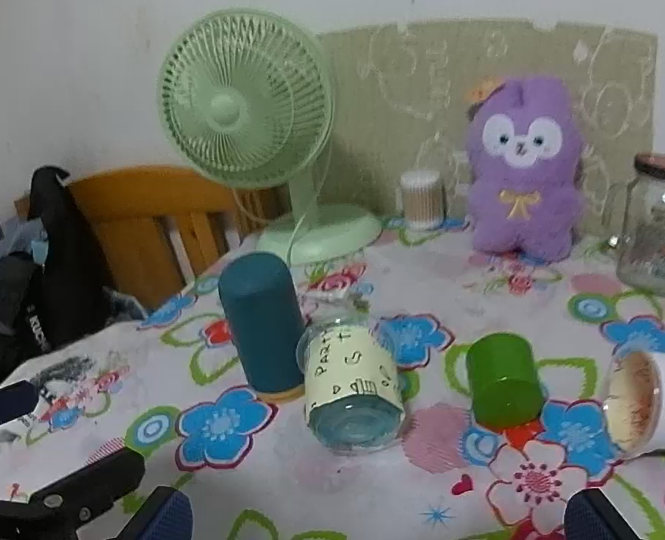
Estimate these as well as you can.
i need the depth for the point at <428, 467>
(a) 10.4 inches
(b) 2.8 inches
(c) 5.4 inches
a

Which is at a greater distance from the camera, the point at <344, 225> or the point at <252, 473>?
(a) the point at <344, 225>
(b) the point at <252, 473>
a

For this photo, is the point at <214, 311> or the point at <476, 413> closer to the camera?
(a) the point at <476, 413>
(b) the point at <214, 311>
a

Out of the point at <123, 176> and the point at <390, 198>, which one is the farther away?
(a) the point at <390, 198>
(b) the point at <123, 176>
b

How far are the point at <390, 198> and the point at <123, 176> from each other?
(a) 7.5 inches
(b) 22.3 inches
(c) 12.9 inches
b

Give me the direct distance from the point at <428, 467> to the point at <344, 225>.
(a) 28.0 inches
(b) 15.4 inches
b

